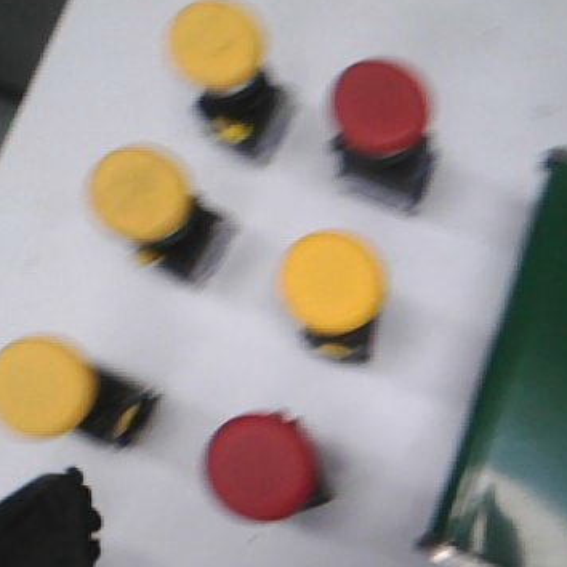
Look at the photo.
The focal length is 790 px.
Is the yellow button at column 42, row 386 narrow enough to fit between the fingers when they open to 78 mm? yes
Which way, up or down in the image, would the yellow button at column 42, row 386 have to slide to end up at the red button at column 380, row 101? up
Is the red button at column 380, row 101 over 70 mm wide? no
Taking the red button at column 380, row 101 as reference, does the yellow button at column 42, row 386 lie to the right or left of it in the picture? left
